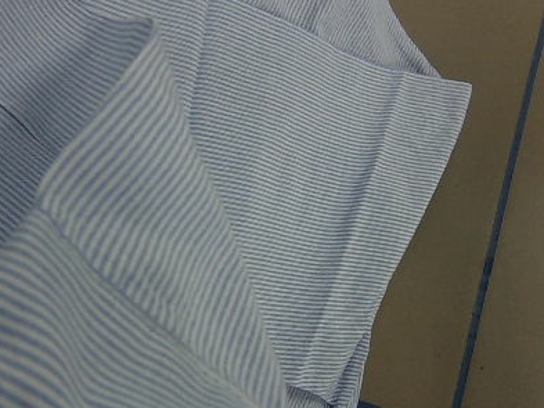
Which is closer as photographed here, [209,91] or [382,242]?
[209,91]

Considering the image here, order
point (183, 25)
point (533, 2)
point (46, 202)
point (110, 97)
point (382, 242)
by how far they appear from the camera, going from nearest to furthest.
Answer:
point (46, 202) < point (110, 97) < point (183, 25) < point (382, 242) < point (533, 2)

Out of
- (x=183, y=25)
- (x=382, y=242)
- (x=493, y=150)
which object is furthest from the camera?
(x=493, y=150)

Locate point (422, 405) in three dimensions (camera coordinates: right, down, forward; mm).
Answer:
(103, 138, 440)

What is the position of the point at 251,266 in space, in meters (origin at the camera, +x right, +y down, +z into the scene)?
(-0.011, 0.033, 0.334)

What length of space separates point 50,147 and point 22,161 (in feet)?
0.045

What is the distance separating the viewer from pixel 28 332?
0.559 ft

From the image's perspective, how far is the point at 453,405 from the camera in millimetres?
462

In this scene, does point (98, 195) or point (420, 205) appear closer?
point (98, 195)

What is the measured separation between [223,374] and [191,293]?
0.031 metres

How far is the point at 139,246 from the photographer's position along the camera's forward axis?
0.725ft

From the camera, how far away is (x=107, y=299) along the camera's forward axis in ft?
0.664

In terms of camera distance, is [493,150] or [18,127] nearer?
[18,127]

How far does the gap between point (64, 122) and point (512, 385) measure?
16.05 inches

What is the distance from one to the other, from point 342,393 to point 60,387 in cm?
24.1

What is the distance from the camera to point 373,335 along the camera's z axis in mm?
409

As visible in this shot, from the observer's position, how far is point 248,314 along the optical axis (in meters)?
0.233

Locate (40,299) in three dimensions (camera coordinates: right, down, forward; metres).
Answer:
(-0.066, 0.027, 0.181)

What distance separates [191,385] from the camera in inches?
7.55

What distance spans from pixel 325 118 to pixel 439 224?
133 mm

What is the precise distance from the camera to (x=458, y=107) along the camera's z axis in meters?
0.428

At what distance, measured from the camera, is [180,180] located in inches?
9.60

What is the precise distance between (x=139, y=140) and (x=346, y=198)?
0.170m
